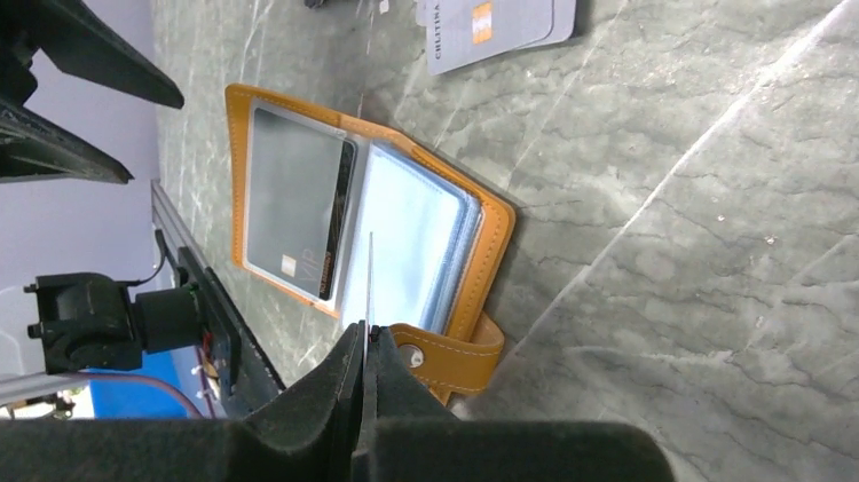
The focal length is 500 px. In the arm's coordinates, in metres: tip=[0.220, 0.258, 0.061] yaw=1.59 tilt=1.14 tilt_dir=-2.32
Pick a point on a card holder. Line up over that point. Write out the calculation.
Card holder: at (462, 348)
Where the gripper would land: (480, 313)
Error right in the image ≈ 0.003 m
Error up in the image ≈ -0.010 m
Image right, in the arm's axes = (cos(yaw), sin(yaw)) = (cos(1.59), sin(1.59)) = (-0.019, 1.000)
Image up, in the arm's axes = (-sin(yaw), cos(yaw)) = (-1.000, -0.019)
Move = error right × image right + error up × image up = 0.003 × (-0.019, 1.000) + (-0.010) × (-1.000, -0.019) = (0.010, 0.003) m
Goal = tip + move = (0.220, 0.258) + (0.010, 0.003) = (0.230, 0.261) m
Length of the move = √(0.010² + 0.003²) = 0.010 m
Lined up before moving (within 0.02 m)? 0.010 < 0.02, so yes
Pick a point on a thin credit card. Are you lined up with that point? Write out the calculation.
Thin credit card: at (478, 29)
Where the gripper would land: (480, 313)
Error right in the image ≈ -0.003 m
Error up in the image ≈ 0.093 m
Image right, in the arm's axes = (cos(yaw), sin(yaw)) = (cos(1.59), sin(1.59)) = (-0.019, 1.000)
Image up, in the arm's axes = (-sin(yaw), cos(yaw)) = (-1.000, -0.019)
Move = error right × image right + error up × image up = -0.003 × (-0.019, 1.000) + 0.093 × (-1.000, -0.019) = (-0.093, -0.005) m
Goal = tip + move = (0.220, 0.258) + (-0.093, -0.005) = (0.127, 0.253) m
Length of the move = √((-0.093)² + (-0.005)²) = 0.093 m
Lined up (within 0.02 m)? 0.093 ≥ 0.02, so no
